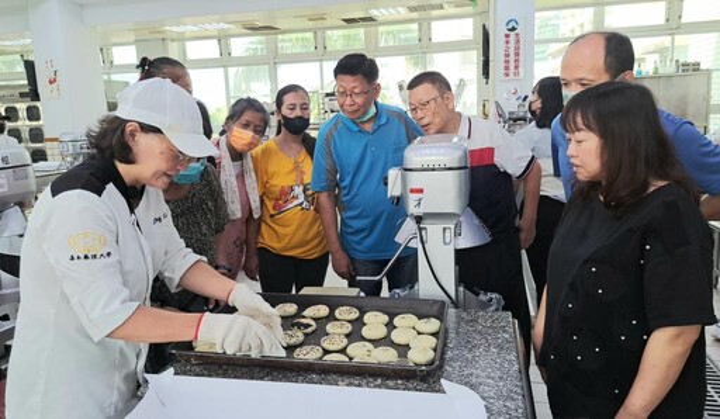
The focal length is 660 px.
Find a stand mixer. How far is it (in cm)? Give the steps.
Location: (433, 211)
Opposite edges: (432, 135), (433, 298)
Span in the image = √((433 - 432)² + (298 - 135)²) = 163 px
Real span ≈ 43.8 cm
Depth = focal length · real span / span in the image = 660 · 43.8 / 163 = 177.3 cm
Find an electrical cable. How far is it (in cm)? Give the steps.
Location: (429, 262)
Opposite edges: (414, 217), (454, 307)
Span in the image = √((454 - 414)² + (307 - 217)²) = 98 px
Real span ≈ 26.8 cm
Depth = focal length · real span / span in the image = 660 · 26.8 / 98 = 180.5 cm
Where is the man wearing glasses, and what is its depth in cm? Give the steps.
Location: (487, 193)
Opposite edges: (436, 72), (526, 359)
Span in the image = √((526 - 436)² + (359 - 72)²) = 301 px
Real span ≈ 109.6 cm
Depth = focal length · real span / span in the image = 660 · 109.6 / 301 = 240.3 cm
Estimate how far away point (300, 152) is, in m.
2.814
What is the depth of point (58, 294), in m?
1.436
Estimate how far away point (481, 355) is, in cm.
156.2
